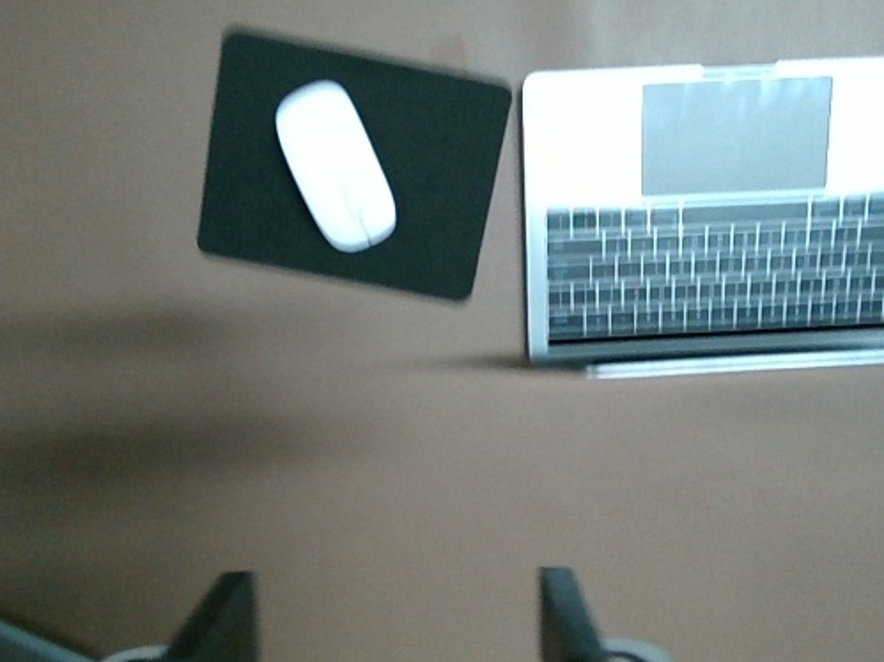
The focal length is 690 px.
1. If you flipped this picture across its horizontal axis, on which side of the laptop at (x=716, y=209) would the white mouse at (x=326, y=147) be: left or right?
left
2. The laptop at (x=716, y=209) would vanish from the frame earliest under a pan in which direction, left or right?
left
